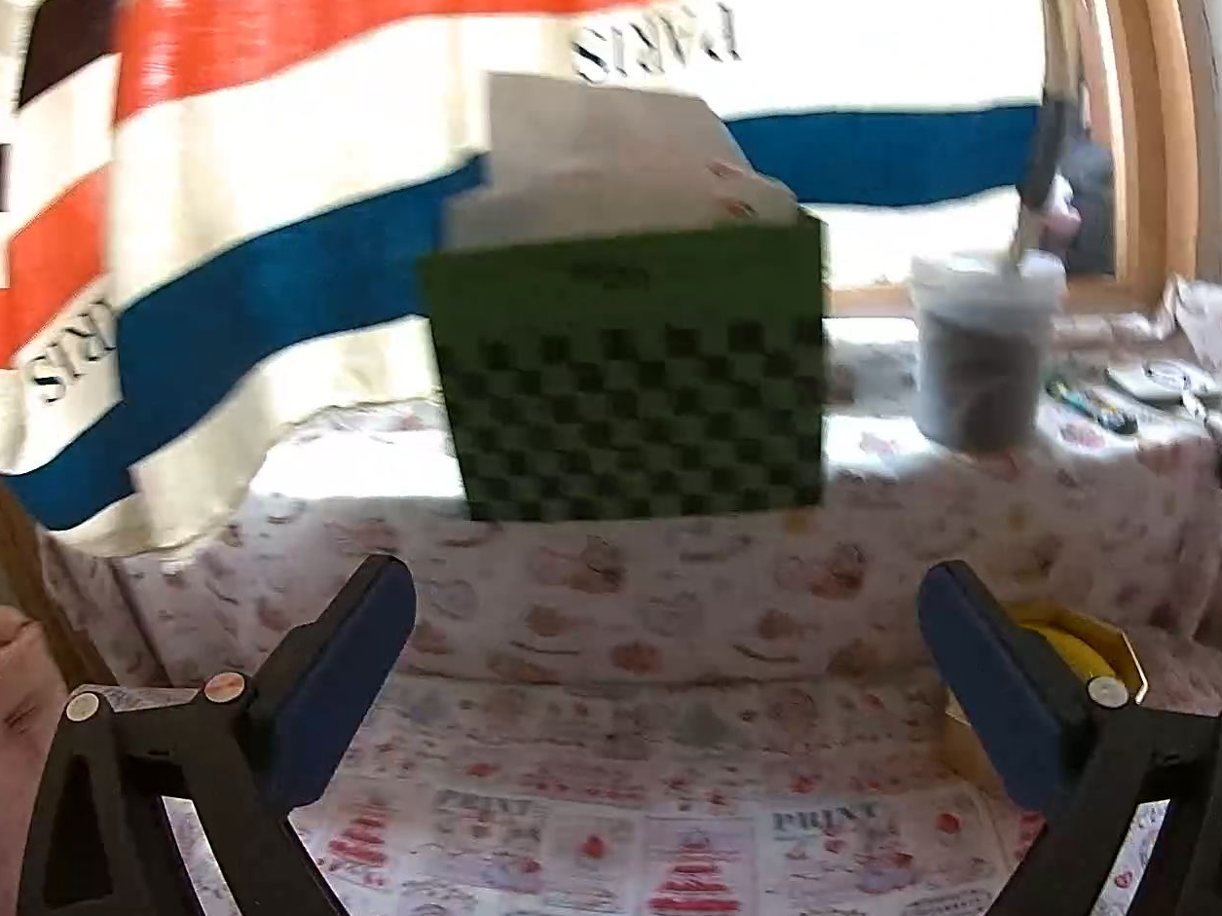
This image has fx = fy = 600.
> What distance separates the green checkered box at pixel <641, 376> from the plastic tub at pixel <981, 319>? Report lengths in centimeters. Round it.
18 centimeters
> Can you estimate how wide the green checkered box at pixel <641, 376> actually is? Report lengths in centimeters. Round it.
17 centimeters
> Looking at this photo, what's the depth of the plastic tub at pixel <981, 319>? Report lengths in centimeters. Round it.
28 centimeters
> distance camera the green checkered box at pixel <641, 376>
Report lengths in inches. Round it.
10 inches
